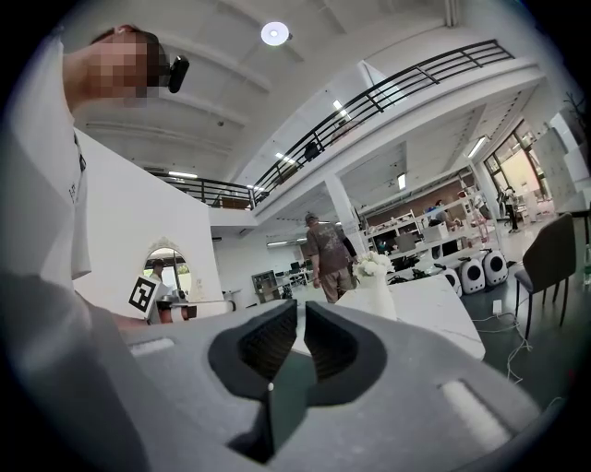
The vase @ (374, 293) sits 46 cm from the camera.
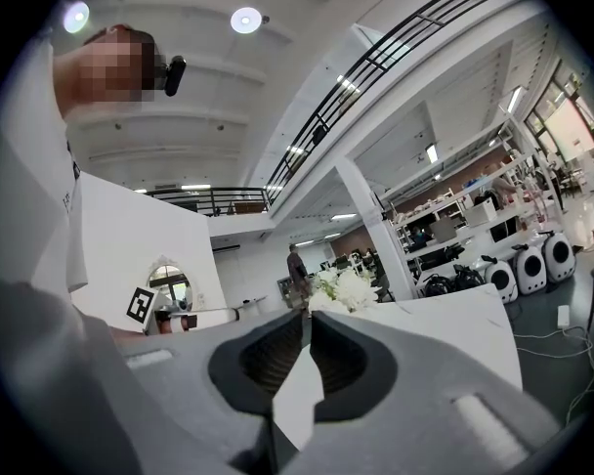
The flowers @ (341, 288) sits 23 cm from the camera.
